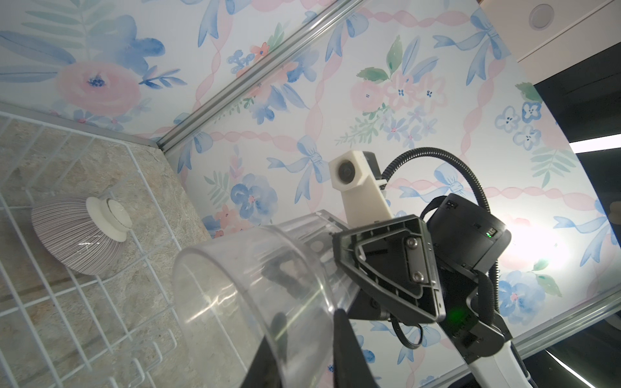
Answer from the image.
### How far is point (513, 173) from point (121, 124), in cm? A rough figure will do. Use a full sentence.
The segment joining point (513, 173) and point (121, 124) has a length of 102cm.

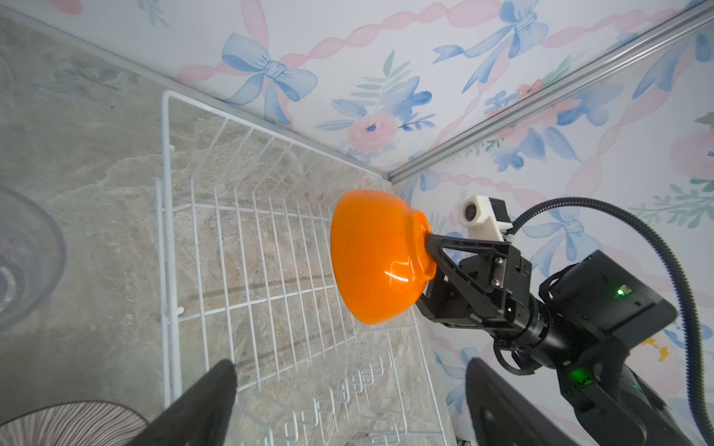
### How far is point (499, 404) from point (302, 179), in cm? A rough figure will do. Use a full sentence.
The segment joining point (499, 404) and point (302, 179) has a length of 43cm.

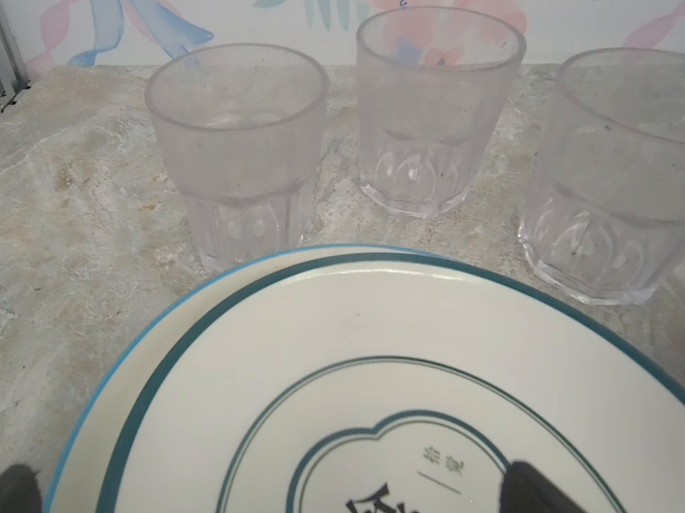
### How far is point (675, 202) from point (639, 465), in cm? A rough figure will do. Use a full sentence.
The segment joining point (675, 202) and point (639, 465) has a length of 10cm.

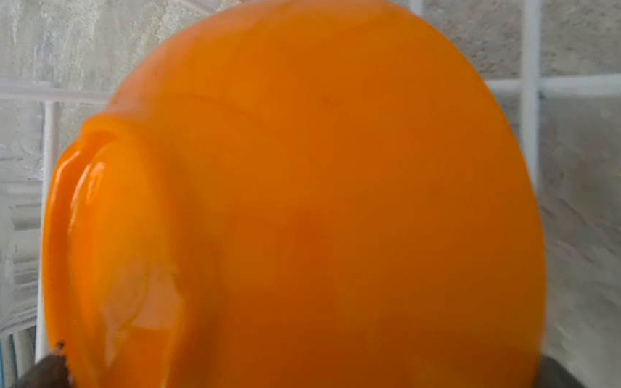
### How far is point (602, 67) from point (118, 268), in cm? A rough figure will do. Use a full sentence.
The segment joining point (602, 67) and point (118, 268) has a length of 10cm.

